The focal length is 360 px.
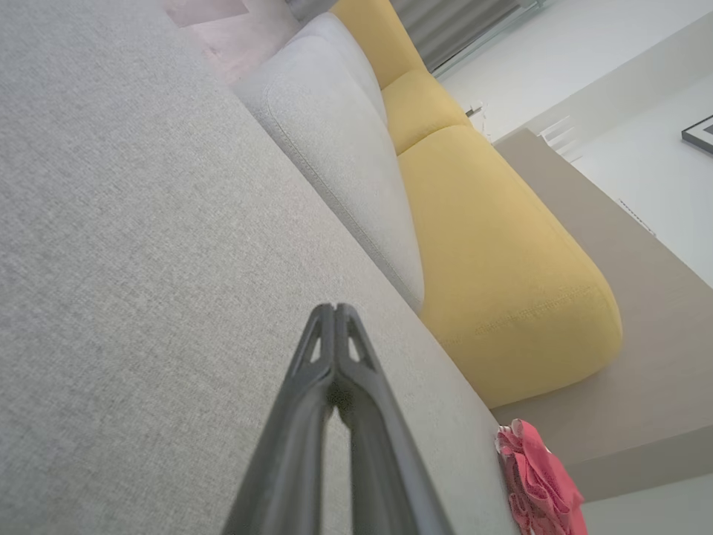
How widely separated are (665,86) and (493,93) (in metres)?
0.857

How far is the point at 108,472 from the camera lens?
123mm

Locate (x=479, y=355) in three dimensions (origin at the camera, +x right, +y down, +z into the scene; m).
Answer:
(0.266, 0.192, 0.798)

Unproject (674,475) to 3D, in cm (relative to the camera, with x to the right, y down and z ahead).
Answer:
(72.3, 47.1, 81.1)

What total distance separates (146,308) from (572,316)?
783 mm

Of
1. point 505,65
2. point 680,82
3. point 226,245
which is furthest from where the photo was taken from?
point 505,65

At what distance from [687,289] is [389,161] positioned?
2.650 ft

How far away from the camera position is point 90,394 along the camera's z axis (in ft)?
0.425

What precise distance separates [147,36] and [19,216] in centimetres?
22.9

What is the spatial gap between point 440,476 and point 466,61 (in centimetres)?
343.0

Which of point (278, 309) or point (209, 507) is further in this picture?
point (278, 309)

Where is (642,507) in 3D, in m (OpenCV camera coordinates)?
(0.678, 0.566, 0.839)

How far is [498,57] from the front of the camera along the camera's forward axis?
2.690 metres

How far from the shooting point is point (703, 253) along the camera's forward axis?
3.943 ft

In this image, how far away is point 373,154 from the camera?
0.898 metres

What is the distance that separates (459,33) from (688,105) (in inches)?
86.69

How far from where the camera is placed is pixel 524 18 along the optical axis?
9.639 feet

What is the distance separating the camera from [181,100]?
0.905ft

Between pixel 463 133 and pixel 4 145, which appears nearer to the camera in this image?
pixel 4 145

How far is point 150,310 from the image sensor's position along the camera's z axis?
166mm

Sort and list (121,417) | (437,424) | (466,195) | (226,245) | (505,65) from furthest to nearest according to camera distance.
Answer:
1. (505,65)
2. (466,195)
3. (437,424)
4. (226,245)
5. (121,417)

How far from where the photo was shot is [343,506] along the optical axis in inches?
8.17
